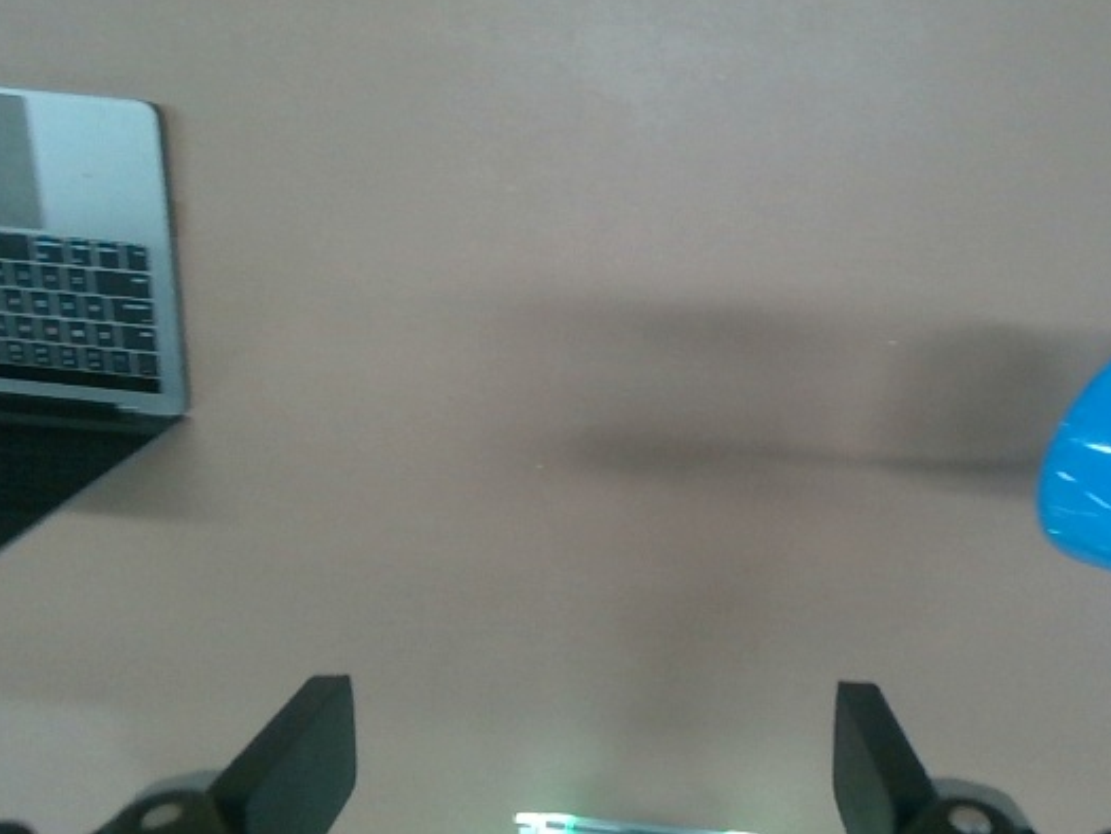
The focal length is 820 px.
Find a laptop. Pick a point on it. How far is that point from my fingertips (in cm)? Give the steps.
Where the fingertips would meet: at (603, 699), depth ≈ 16.4 cm
Laptop: at (79, 272), depth ≈ 54.6 cm
Forward = object depth - fingertip depth = 54.6 - 16.4 = 38.2 cm
Right of the fingertips ≈ -37.8 cm
Down from the fingertips ≈ -14.7 cm
Total distance = sqrt(forward^2 + right^2 + down^2) = sqrt(38.2^2 + (-37.8)^2 + (-14.7)^2) = 55.7 cm
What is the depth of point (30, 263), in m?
0.546
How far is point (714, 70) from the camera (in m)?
0.496
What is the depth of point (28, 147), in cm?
52.2
